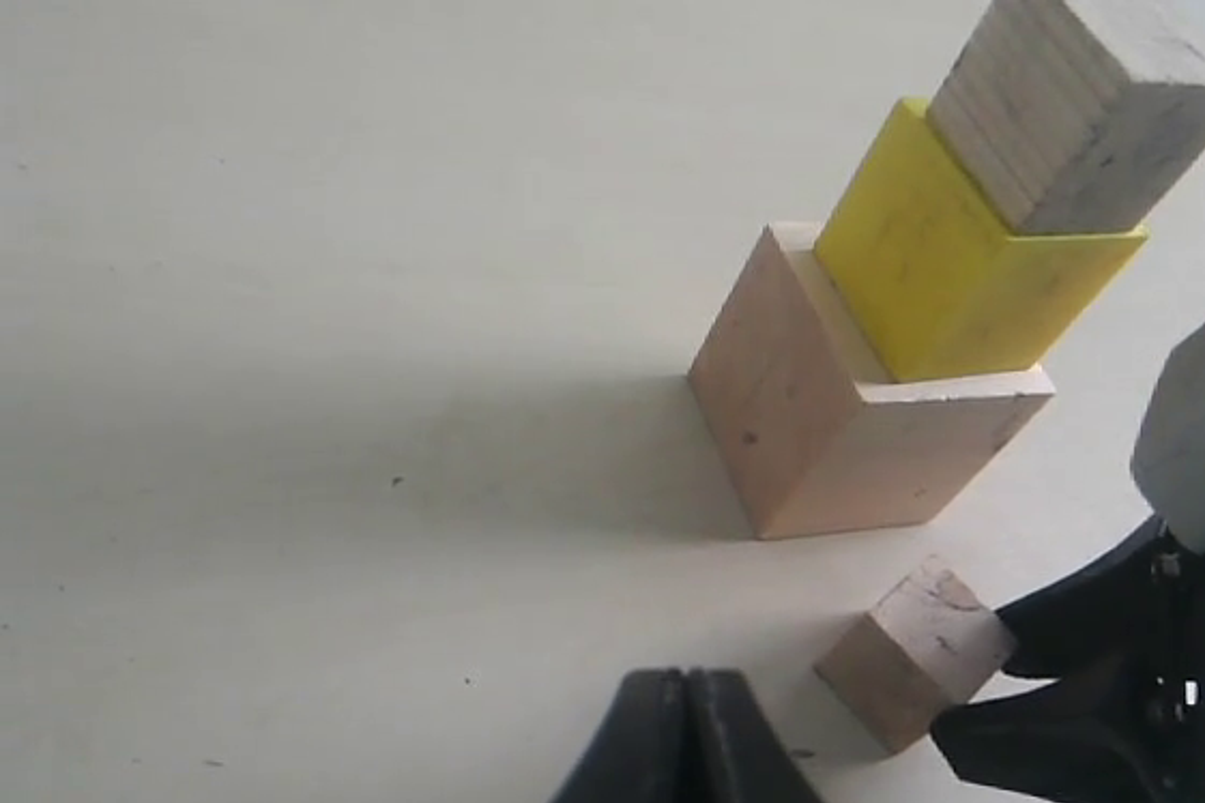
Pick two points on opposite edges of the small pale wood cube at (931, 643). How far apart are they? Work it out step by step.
Physical size ≈ 5.3 cm
Opposite edges: (855, 712), (978, 602)
Size in the image = √((978 − 855)² + (712 − 602)²) = 165 px
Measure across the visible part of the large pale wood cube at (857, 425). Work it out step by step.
Physical size ≈ 10.8 cm
Opposite edges: (710, 330), (959, 491)
Size in the image = √((959 − 710)² + (491 − 330)²) = 297 px
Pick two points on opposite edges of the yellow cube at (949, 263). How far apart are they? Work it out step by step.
Physical size ≈ 8.1 cm
Opposite edges: (842, 200), (1064, 330)
Size in the image = √((1064 − 842)² + (330 − 200)²) = 257 px
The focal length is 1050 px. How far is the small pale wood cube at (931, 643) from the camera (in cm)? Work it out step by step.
Distance = focal length × physical size / size in the image = 1050 × 5.3 / 165 = 33.7 cm
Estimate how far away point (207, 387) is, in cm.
33.0
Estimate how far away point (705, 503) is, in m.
0.38
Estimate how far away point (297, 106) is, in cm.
42.1
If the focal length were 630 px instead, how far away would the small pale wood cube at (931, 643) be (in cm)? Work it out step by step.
Distance = focal length × physical size / size in the image = 630 × 5.3 / 165 = 20.2 cm
